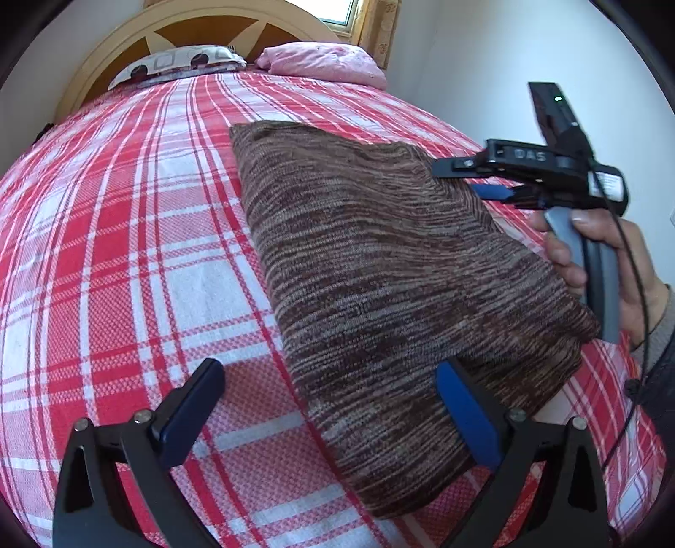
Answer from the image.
So how far away from us is pixel <259, 446> in this picture in cm? A rough figure will do.
around 9 centimetres
Seen from the camera, which is farther off, pixel <406, 388> or pixel <542, 279>?
pixel <542, 279>
If I'm looking through this camera, how far away is pixel <479, 277> in cm? A rough figure will do.
around 14 centimetres
